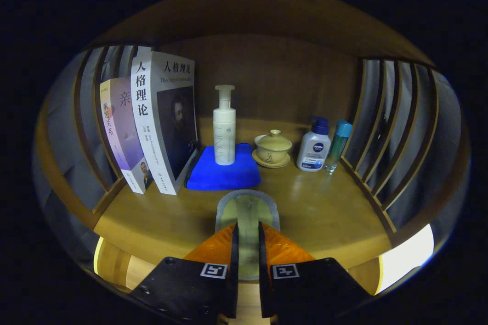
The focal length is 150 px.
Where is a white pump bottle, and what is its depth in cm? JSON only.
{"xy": [224, 127], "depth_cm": 25.4}
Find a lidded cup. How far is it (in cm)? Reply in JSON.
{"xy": [272, 148], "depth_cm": 28.8}
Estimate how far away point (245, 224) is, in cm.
13.8
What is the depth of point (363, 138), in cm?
28.2
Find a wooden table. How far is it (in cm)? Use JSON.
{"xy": [322, 215], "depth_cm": 22.2}
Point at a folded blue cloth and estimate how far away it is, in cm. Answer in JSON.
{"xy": [224, 176], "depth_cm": 26.2}
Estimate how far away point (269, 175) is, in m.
0.31
